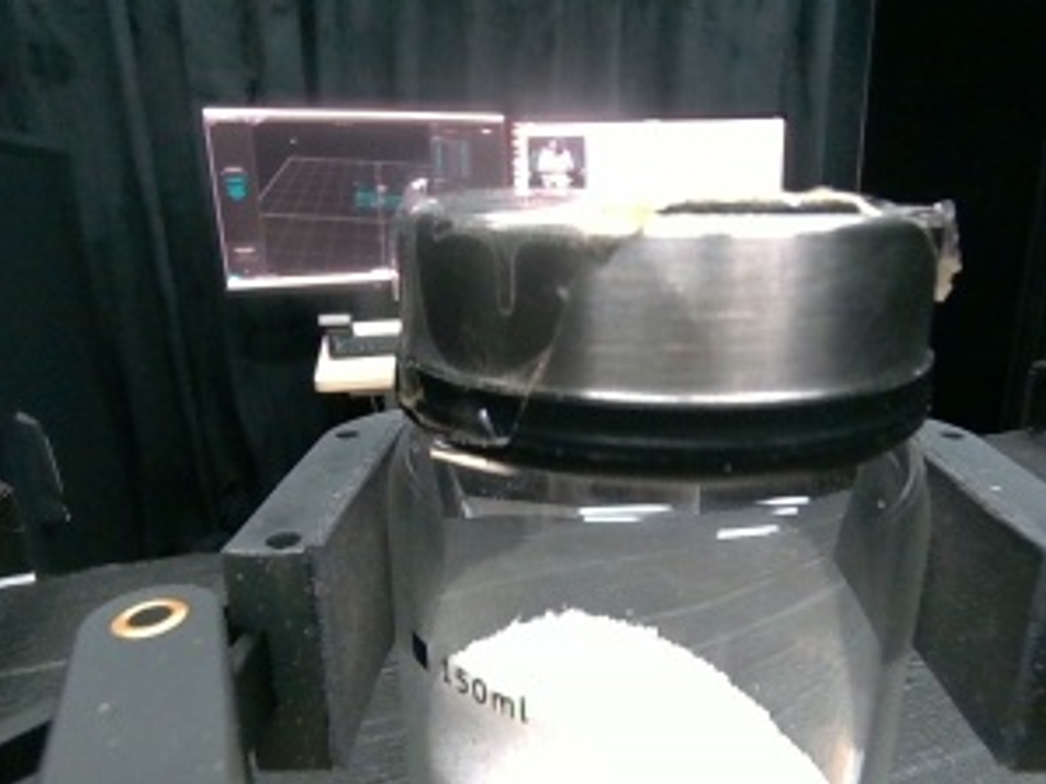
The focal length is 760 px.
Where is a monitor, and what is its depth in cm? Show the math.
Location: (313, 166)
Edge pixels: (356, 110), (356, 285)
Size in the image = 285 - 110 = 175 px
True size ≈ 40.7 cm
Depth = focal length × true size / size in the image = 760 × 40.7 / 175 = 176.8 cm
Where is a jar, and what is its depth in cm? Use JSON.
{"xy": [659, 509], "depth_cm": 6.5}
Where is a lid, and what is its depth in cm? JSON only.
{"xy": [694, 337], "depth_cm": 6.0}
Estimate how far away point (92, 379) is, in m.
1.815
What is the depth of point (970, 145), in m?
1.296
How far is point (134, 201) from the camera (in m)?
1.887
